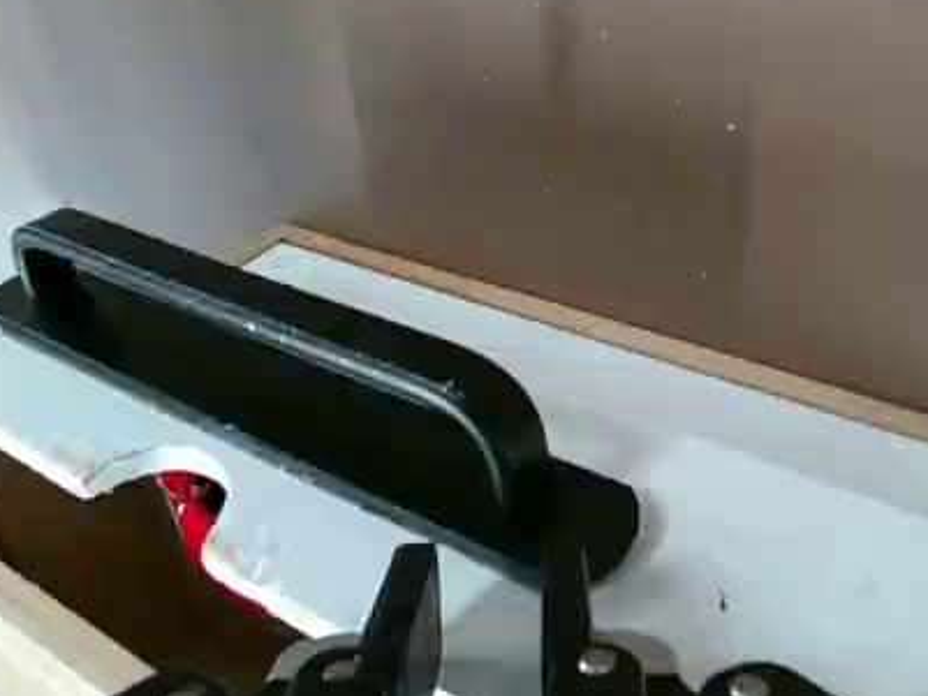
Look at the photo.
**Estimate depth: the car at 186,514. I need it in centimeters.**
About 25.5 cm

**What's the grasp width for the black handle at 297,384 (centimeters)?**
About 4.0 cm

**What distance separates the black handle at 297,384 from the camera (centimeters)?**
About 21.7 cm

